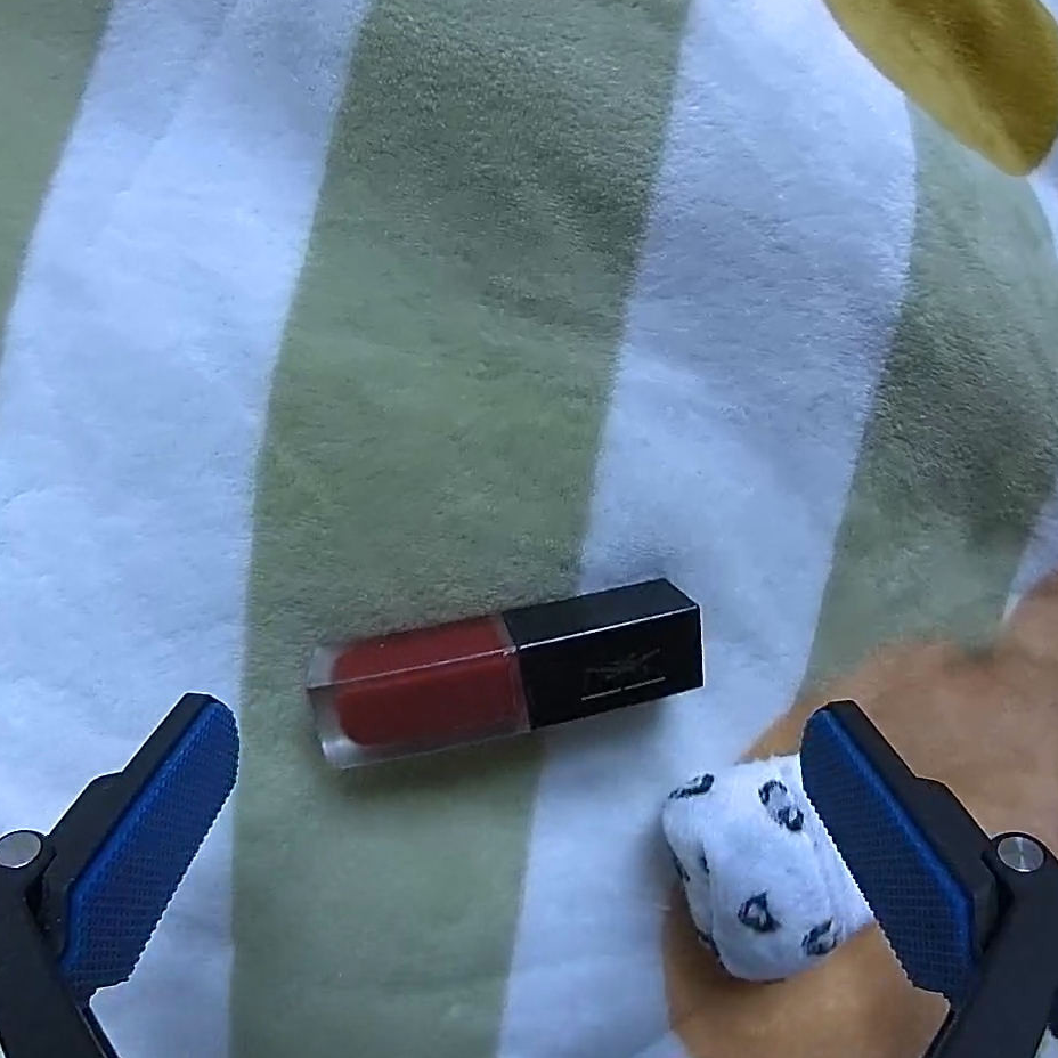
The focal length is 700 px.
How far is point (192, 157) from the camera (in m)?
0.132
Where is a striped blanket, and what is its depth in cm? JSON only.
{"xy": [164, 250], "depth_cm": 13.3}
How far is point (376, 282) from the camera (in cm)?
14.1
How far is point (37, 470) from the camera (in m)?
0.129
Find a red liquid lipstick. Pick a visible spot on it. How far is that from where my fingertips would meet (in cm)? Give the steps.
Where the fingertips would meet: pixel (522, 691), depth ≈ 13.1 cm
Red liquid lipstick: pixel (411, 693), depth ≈ 13.5 cm
Forward = object depth - fingertip depth = 13.5 - 13.1 = 0.4 cm
Right of the fingertips ≈ -2.2 cm
Down from the fingertips ≈ 0.2 cm
Total distance = √(forward² + right² + down²) = √(0.4² + (-2.2)² + 0.2²) = 2.2 cm
